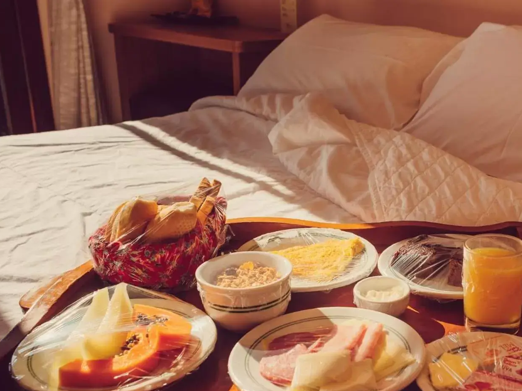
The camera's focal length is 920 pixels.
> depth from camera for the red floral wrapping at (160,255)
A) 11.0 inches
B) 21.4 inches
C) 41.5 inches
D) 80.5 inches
C) 41.5 inches
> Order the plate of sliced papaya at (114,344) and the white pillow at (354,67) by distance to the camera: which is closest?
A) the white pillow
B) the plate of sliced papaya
B) the plate of sliced papaya
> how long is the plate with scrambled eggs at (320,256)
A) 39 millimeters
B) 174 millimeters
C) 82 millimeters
B) 174 millimeters
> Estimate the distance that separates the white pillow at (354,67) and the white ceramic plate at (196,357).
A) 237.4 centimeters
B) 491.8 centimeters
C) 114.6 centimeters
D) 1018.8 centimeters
C) 114.6 centimeters
